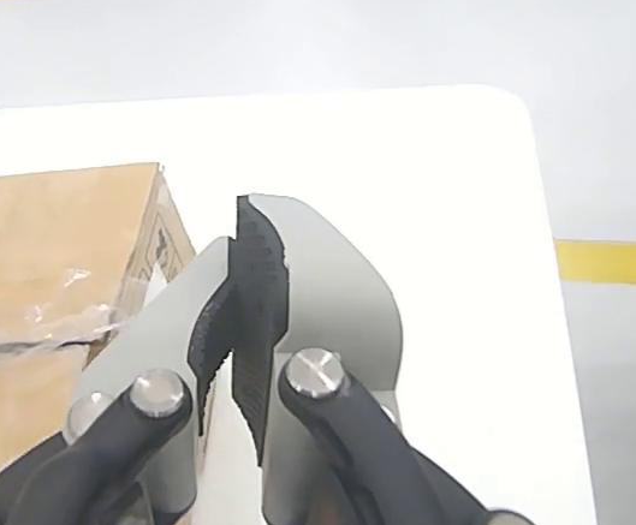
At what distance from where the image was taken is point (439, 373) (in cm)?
40.0

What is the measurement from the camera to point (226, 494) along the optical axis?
0.361m

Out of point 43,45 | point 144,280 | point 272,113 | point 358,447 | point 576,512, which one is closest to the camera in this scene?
point 358,447

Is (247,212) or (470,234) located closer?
(247,212)

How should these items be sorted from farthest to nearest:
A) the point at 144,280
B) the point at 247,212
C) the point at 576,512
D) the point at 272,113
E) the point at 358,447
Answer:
1. the point at 272,113
2. the point at 576,512
3. the point at 144,280
4. the point at 247,212
5. the point at 358,447

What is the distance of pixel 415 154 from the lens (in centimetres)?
53.1

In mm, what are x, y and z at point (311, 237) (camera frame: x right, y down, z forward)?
(-2, -4, 107)

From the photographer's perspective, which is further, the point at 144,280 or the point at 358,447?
the point at 144,280

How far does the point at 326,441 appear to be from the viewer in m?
0.081

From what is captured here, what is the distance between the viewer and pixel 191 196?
52.8 centimetres

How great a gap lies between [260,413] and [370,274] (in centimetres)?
3.5

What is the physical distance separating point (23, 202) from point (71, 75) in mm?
1777

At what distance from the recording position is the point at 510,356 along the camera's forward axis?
405mm

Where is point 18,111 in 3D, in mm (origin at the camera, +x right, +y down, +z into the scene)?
(-365, -181, 648)

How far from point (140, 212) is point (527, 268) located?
0.956 ft

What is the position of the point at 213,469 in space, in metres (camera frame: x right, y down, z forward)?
(-0.071, 0.135, 0.372)

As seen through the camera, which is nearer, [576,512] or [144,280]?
[144,280]

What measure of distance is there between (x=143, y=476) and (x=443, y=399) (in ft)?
1.091

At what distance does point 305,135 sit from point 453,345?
259mm

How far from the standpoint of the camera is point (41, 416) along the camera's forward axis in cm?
22.5

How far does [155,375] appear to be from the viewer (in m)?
0.085

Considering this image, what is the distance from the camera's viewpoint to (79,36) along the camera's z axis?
78.35 inches

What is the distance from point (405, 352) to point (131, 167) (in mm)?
223
